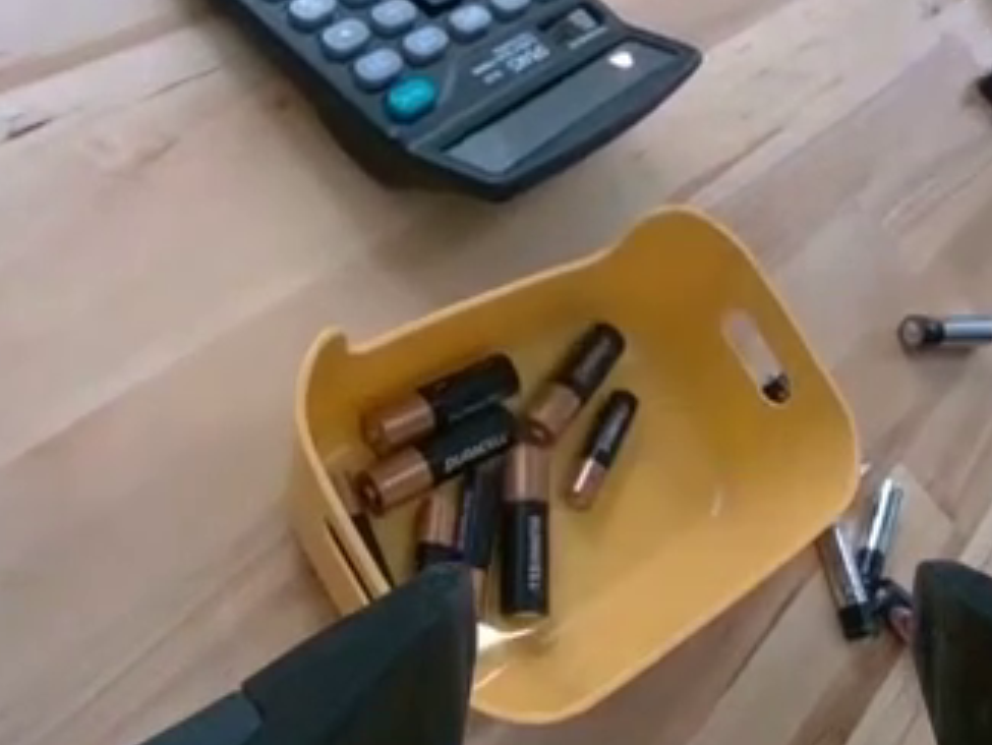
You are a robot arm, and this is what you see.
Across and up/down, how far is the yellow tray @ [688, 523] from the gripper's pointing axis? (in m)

The gripper should go 0.012 m right and 0.082 m down.

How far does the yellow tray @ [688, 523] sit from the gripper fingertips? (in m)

That's about 0.217 m.

